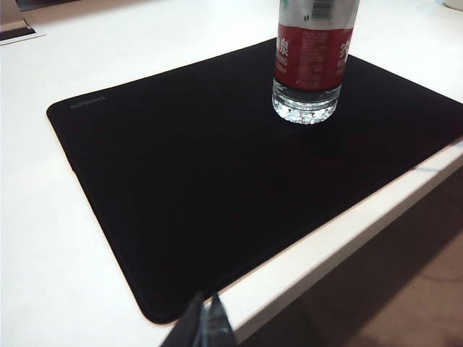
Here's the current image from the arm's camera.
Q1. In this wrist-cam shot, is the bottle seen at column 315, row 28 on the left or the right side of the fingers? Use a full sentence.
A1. The side of the gripper that the bottle seen at column 315, row 28 is on is the right.

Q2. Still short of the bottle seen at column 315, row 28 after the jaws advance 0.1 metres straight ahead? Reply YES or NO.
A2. YES.

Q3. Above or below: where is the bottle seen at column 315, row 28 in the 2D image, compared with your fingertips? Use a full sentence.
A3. In the 2D image, the bottle seen at column 315, row 28 is above the fingertips.

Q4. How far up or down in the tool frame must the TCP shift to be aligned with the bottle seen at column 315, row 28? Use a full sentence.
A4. The TCP, moving up or down in gripper coordinates to center on the bottle seen at column 315, row 28, needs to go 0.055 metres up.

